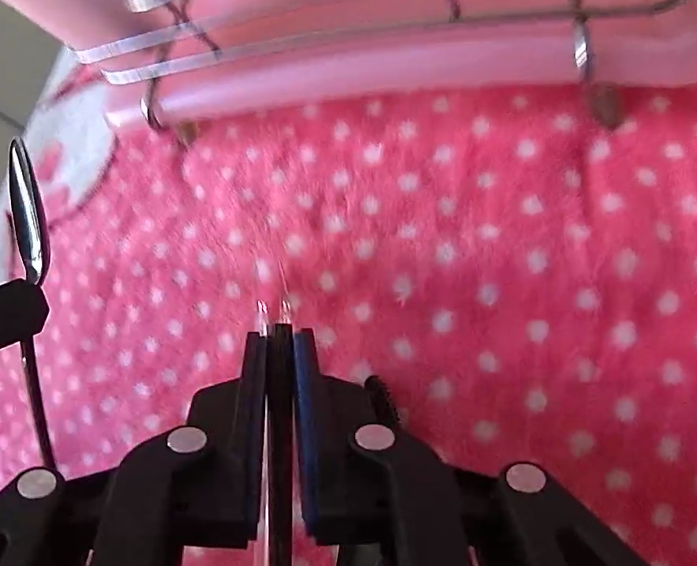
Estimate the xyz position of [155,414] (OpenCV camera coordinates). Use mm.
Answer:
(-76, 55, 182)

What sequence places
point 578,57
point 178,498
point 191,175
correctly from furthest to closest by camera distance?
point 191,175 > point 578,57 > point 178,498

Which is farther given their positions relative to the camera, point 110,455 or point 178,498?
point 110,455

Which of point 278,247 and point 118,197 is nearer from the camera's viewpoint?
point 278,247

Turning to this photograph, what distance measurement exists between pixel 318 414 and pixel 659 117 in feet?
0.489

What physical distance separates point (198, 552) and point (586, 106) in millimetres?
213

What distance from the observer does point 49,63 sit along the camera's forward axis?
2.707 feet

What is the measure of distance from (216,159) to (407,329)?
4.68 inches

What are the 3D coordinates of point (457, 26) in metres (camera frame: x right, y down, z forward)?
(0.037, -0.079, 0.135)

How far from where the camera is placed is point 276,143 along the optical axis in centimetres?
19.8

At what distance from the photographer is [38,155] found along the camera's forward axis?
0.931 ft

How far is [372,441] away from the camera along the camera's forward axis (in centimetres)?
8.3

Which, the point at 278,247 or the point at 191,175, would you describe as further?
the point at 191,175

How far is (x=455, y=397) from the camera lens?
0.145 meters

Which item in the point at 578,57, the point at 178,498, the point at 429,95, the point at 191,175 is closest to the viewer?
the point at 178,498

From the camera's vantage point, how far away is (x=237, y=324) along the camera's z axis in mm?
181

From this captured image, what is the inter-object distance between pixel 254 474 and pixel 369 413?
0.027m

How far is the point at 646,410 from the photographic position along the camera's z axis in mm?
120

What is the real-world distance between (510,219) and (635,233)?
1.68 inches

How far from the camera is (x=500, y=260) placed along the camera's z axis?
0.488 ft

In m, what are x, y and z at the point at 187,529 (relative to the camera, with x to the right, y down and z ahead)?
(-0.024, 0.040, 0.068)

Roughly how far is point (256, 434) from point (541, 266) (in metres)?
0.100

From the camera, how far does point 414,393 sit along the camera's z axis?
0.493 ft
